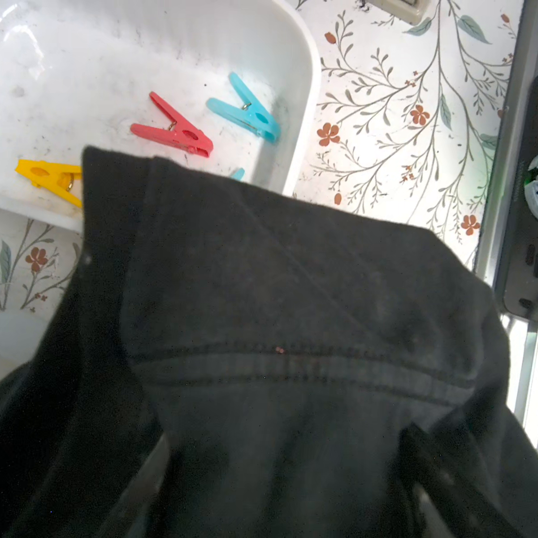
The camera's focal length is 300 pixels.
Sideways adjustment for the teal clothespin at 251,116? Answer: I need to move sideways to line up with the teal clothespin at 251,116, and the move is 26 mm to the left.
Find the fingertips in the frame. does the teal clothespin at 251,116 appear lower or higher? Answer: The teal clothespin at 251,116 is higher in the frame.
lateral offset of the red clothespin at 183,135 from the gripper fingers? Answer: The arm's lateral step to align the jaws with the red clothespin at 183,135 is 74 mm to the left.
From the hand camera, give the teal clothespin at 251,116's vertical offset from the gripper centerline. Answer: In the wrist camera image, the vertical offset of the teal clothespin at 251,116 from the gripper's pointing line is 81 mm up.
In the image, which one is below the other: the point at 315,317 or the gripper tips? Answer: The gripper tips appear below the point at 315,317 in the image.
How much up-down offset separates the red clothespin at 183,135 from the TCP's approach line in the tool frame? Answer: In the gripper's frame, the red clothespin at 183,135 sits relative to its pointing line, up or down, at 70 mm up.
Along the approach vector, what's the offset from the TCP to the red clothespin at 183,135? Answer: In the gripper's forward direction, the gap from the tips to the red clothespin at 183,135 measures 172 mm.
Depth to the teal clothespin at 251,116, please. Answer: The teal clothespin at 251,116 lies at roughly 227 mm from the camera.
